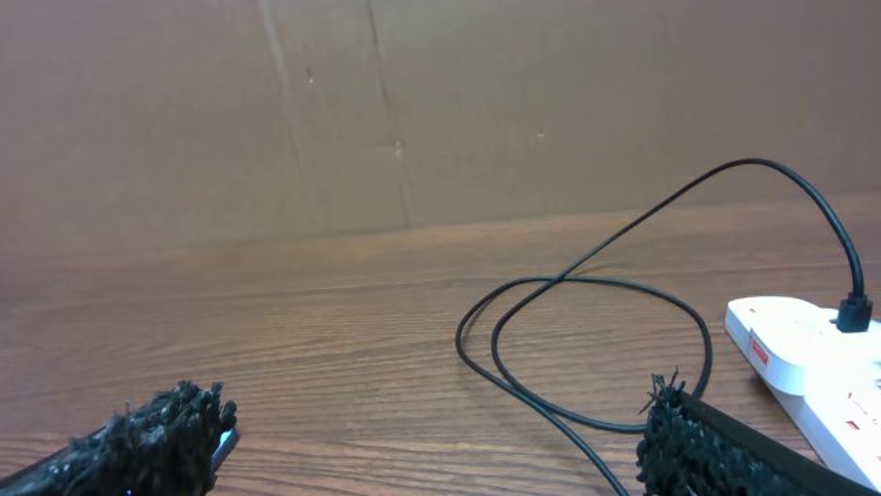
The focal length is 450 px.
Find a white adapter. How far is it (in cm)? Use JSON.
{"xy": [815, 363], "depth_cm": 25.5}
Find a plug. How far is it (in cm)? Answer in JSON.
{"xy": [855, 310], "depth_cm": 25.7}
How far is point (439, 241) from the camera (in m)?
0.602
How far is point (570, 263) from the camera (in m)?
0.496
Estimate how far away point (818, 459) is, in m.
0.257
